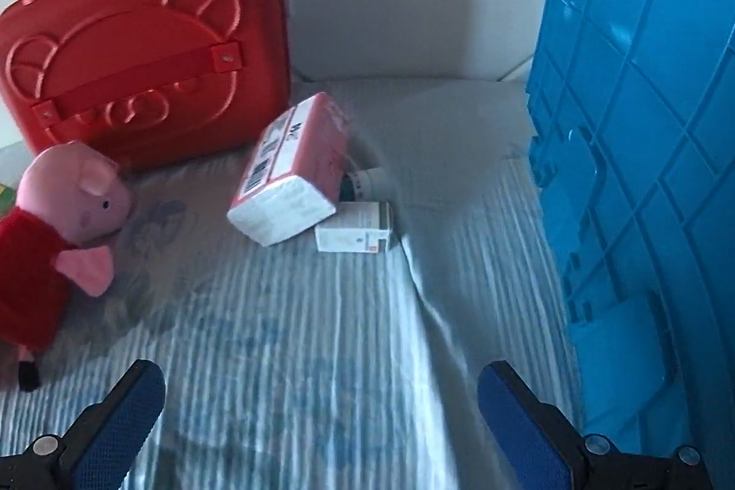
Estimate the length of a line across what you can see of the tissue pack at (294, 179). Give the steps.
Real size: about 14.4 cm
Opposite edges: (266, 246), (330, 97)
Size in the image = sqrt((330 - 266)^2 + (246 - 97)^2) = 162 px
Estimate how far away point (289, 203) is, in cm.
27.9
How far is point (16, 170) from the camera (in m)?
0.430
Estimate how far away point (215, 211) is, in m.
0.356
